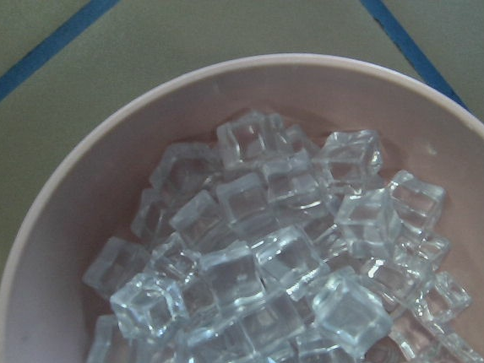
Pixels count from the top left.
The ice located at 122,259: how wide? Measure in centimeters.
1.8 centimetres
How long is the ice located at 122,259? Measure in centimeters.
2.6 centimetres
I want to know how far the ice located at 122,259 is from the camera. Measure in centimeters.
17.6 centimetres
